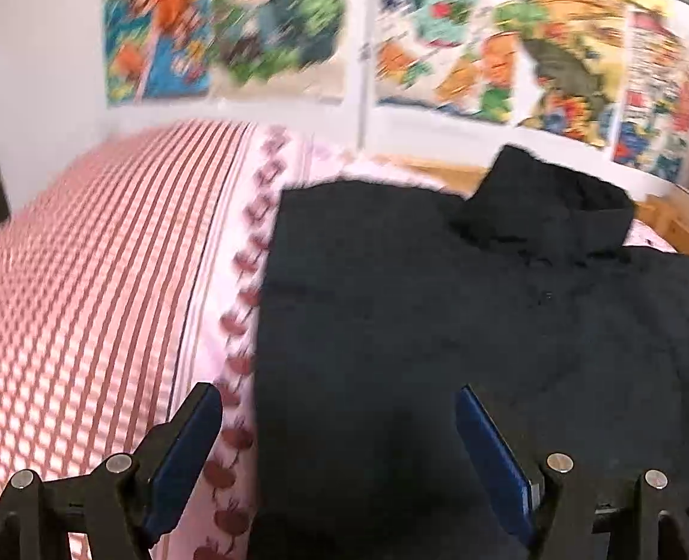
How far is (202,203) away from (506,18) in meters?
0.63

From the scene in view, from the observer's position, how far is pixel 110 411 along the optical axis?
0.15 meters

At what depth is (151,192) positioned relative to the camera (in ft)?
0.84

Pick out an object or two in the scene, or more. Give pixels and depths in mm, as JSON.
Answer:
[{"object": "bed", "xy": [45, 324], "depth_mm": 153}, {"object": "poster-covered wall", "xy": [405, 23], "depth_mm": 534}, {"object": "dark jacket", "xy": [495, 330], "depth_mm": 264}]

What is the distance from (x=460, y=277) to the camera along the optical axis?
1.029 feet

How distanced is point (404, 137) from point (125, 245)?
56.8cm

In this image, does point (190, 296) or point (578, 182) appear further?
point (578, 182)

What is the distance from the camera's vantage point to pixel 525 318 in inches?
11.07

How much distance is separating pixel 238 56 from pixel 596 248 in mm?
648

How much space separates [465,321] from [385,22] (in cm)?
55.2

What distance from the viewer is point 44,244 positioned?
0.630ft

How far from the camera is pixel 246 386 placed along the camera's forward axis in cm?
20.8

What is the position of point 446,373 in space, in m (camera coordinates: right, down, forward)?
(0.065, 0.060, 0.228)

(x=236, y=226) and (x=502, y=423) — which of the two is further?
(x=236, y=226)

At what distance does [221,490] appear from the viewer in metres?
0.16

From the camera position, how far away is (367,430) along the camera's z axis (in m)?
0.20

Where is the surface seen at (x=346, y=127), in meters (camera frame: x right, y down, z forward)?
(0.005, -0.283, 0.651)

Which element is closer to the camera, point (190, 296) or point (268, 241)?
point (190, 296)
